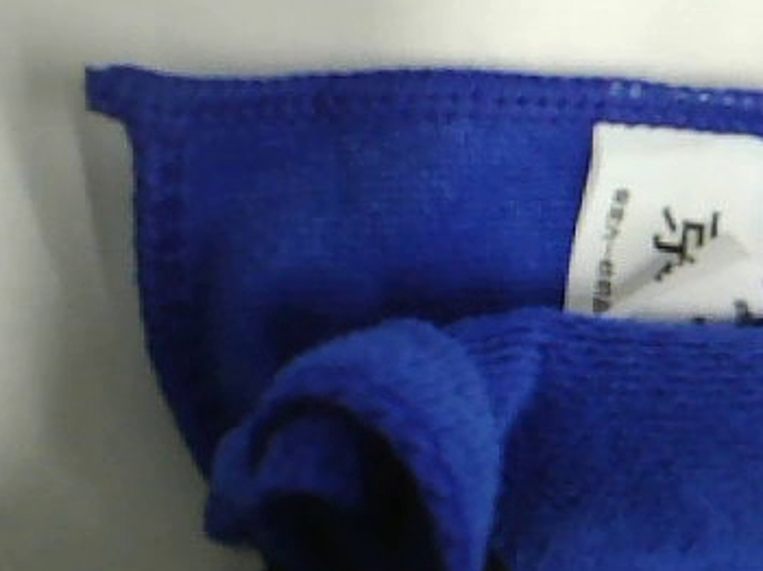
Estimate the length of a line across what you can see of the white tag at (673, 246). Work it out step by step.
Actual span: about 2.4 cm
Opposite edges: (668, 319), (683, 130)
Span in the image = sqrt((683 - 668)^2 + (319 - 130)^2) = 190 px
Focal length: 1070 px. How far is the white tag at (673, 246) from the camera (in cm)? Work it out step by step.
Distance = focal length * actual span / span in the image = 1070 * 2.4 / 190 = 13.5 cm
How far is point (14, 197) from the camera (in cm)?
11.8
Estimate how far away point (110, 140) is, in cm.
12.1
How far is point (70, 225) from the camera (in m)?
0.12
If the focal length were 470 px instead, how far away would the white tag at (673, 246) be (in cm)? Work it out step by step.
Distance = focal length * actual span / span in the image = 470 * 2.4 / 190 = 5.9 cm
